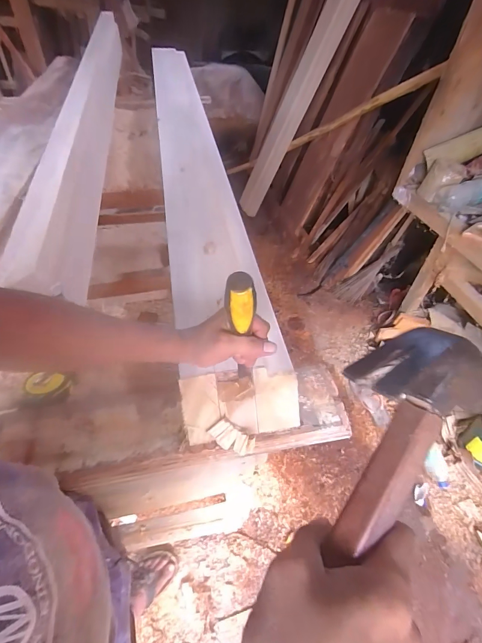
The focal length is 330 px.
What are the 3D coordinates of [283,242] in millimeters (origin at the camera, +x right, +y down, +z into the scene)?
(272, -507, 2146)

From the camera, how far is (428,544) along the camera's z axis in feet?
3.717

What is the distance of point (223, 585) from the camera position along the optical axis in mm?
1027

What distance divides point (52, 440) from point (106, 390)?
10.5cm

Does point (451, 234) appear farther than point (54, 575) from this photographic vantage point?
Yes

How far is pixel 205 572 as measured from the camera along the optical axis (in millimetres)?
1051

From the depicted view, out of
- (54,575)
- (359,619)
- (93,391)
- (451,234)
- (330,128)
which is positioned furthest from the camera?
(330,128)

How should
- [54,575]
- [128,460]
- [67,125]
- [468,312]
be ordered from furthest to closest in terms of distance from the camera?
[468,312], [67,125], [128,460], [54,575]

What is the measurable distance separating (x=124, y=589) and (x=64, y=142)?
0.855 m

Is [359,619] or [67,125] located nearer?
[359,619]

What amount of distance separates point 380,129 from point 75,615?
7.889 feet

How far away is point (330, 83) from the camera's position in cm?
200.2

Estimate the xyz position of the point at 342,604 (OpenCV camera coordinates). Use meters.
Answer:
(0.049, 0.136, 0.161)

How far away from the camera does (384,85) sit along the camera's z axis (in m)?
1.750

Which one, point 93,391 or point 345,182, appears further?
point 345,182

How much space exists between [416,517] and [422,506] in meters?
0.045

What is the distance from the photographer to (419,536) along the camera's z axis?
45.00 inches

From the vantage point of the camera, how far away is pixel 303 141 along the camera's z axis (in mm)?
1999

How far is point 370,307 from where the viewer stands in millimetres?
1842

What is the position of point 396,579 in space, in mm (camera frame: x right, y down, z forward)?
(78, 129, 167)

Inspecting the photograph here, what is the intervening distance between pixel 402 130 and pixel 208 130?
1211 millimetres

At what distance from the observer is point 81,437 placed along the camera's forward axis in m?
0.487

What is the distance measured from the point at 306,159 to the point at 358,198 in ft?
1.272
